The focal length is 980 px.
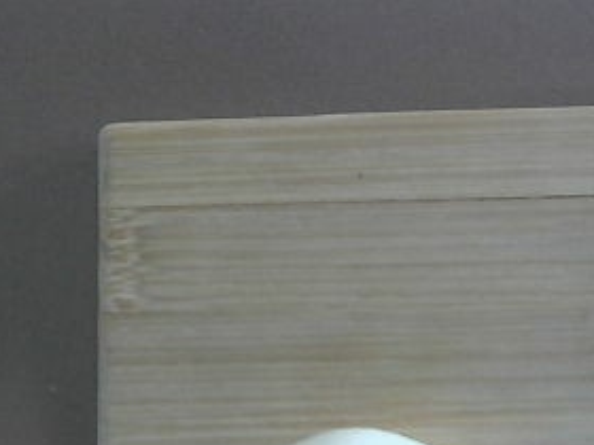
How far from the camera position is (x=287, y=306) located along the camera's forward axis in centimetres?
21.5

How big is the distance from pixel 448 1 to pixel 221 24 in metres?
0.055

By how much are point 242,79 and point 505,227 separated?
0.072m

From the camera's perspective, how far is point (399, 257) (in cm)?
21.4

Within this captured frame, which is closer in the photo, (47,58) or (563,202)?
(563,202)

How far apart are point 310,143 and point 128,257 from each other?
0.047 metres

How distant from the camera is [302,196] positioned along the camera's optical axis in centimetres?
21.7

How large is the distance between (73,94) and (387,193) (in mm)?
81

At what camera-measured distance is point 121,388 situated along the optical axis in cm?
21.7

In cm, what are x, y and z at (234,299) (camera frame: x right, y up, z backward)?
(-1.4, -1.7, -21.6)

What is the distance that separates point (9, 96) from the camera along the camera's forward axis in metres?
0.239

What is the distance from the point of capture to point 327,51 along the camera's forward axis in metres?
0.234

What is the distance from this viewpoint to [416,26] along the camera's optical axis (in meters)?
0.233

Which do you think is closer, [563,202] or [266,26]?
[563,202]

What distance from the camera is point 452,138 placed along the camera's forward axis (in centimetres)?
21.5

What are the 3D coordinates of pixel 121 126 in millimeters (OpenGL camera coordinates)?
(-39, 22, -221)

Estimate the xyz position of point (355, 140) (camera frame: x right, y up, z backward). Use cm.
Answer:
(1.3, 1.8, -21.7)

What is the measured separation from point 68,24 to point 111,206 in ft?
0.167

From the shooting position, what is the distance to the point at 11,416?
23.5 centimetres

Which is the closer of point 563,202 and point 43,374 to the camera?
point 563,202

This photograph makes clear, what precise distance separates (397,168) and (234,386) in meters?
0.059
